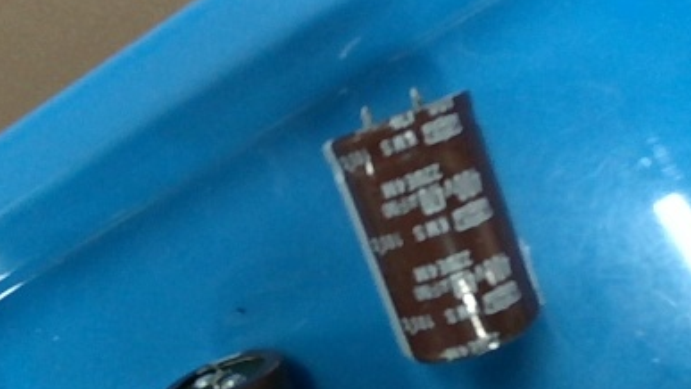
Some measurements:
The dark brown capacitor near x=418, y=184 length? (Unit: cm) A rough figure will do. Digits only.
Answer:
5
